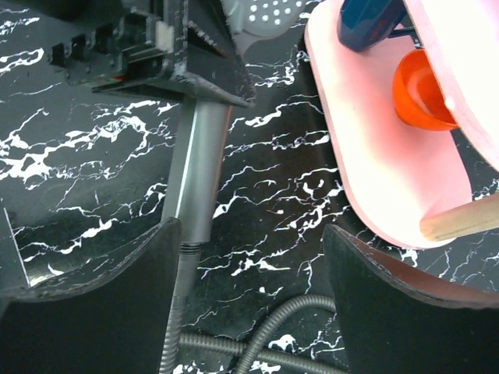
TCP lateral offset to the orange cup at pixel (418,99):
right by 217 mm
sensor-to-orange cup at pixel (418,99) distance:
390 mm
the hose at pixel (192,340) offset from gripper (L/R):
left by 55 mm
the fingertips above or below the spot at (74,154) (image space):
below
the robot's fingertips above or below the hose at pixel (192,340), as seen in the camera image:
above
